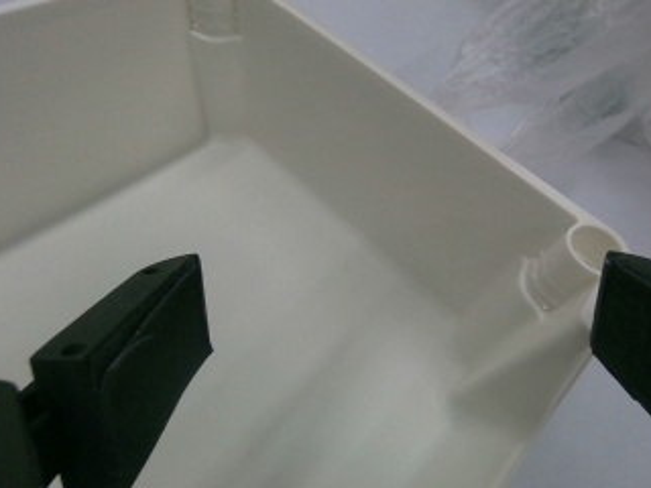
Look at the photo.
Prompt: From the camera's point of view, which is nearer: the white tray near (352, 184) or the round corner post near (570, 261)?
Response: The round corner post

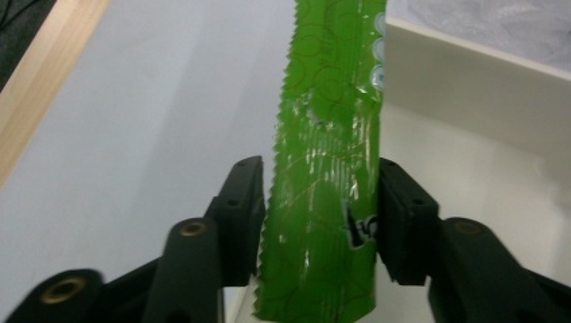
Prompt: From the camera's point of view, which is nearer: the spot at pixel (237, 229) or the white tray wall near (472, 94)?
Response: The spot at pixel (237, 229)

